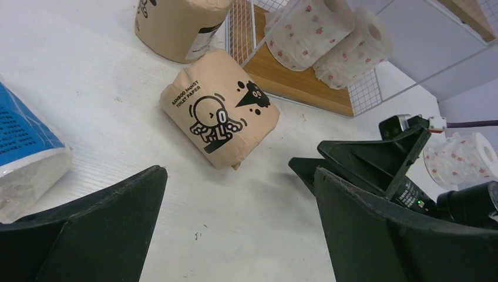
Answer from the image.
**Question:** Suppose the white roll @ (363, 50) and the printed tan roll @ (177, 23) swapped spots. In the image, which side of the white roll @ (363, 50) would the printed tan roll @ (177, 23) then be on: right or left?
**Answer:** right

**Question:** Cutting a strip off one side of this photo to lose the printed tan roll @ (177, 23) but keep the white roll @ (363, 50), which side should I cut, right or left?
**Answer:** left

